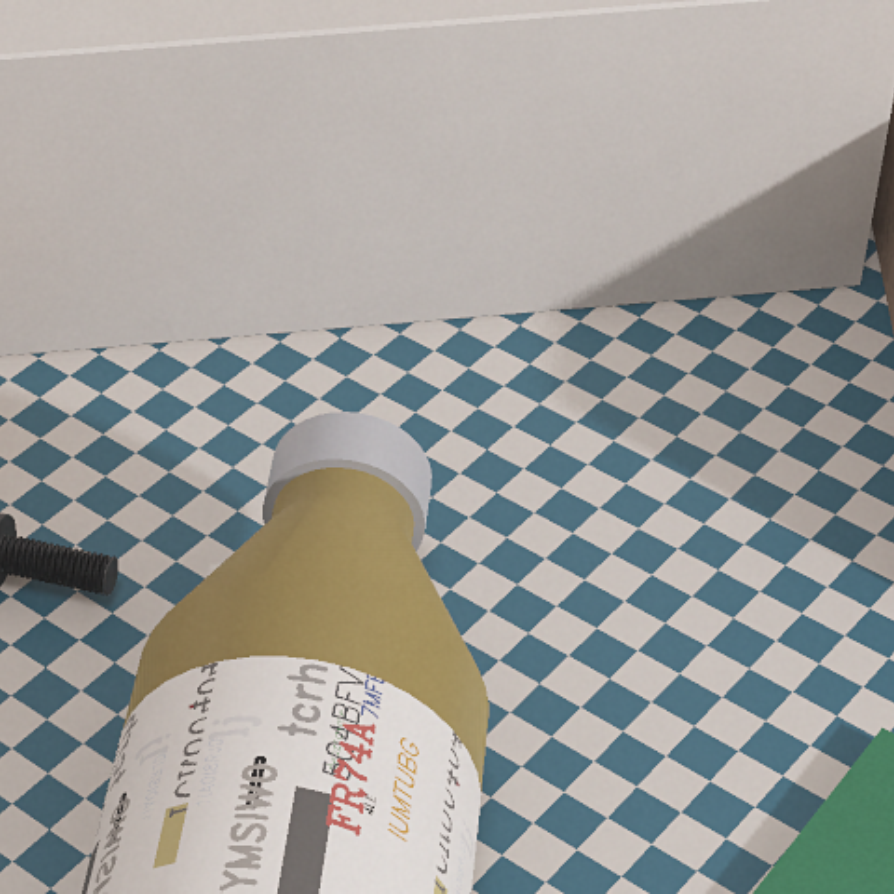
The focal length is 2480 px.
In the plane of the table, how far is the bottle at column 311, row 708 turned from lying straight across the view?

85 degrees

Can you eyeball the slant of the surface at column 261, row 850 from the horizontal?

1 degree

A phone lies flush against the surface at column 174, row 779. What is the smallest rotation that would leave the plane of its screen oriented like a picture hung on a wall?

60 degrees

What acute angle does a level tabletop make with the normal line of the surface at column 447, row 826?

30 degrees

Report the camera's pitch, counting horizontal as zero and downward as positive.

42 degrees

